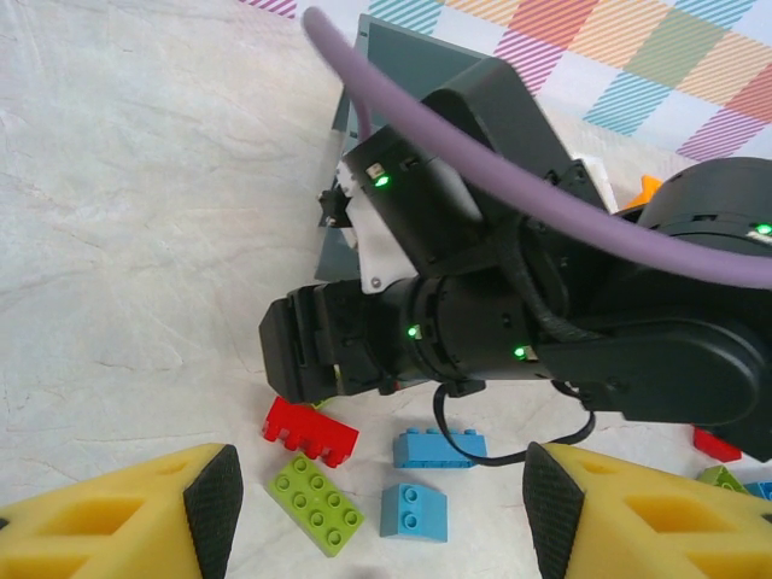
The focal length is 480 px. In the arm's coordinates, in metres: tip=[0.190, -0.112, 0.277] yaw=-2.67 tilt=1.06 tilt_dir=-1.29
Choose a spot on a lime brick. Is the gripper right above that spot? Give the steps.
Lime brick: at (316, 504)
Going straight down, the gripper lands at: (249, 556)
Error right in the picture ≈ 0.038 m
Error up in the picture ≈ 0.030 m
Picture right, in the arm's axes = (cos(yaw), sin(yaw)) = (cos(-2.67), sin(-2.67)) = (-0.891, -0.454)
Picture up, in the arm's axes = (-sin(yaw), cos(yaw)) = (0.454, -0.891)
Move = error right × picture right + error up × picture up = 0.038 × (-0.891, -0.454) + 0.030 × (0.454, -0.891) = (-0.020, -0.044) m
Goal = tip + move = (0.190, -0.112) + (-0.020, -0.044) = (0.170, -0.156) m
Length of the move = √((-0.020)² + (-0.044)²) = 0.048 m
Lined up (within 0.02 m)? 0.048 ≥ 0.02, so no
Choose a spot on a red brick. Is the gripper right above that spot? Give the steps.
Red brick: at (310, 432)
Going straight down, the gripper lands at: (249, 556)
Error right in the picture ≈ 0.028 m
Error up in the picture ≈ 0.074 m
Picture right, in the arm's axes = (cos(yaw), sin(yaw)) = (cos(-2.67), sin(-2.67)) = (-0.891, -0.454)
Picture up, in the arm's axes = (-sin(yaw), cos(yaw)) = (0.454, -0.891)
Move = error right × picture right + error up × picture up = 0.028 × (-0.891, -0.454) + 0.074 × (0.454, -0.891) = (0.009, -0.079) m
Goal = tip + move = (0.190, -0.112) + (0.009, -0.079) = (0.199, -0.191) m
Length of the move = √(0.009² + (-0.079)²) = 0.080 m
Lined up (within 0.02 m)? 0.080 ≥ 0.02, so no
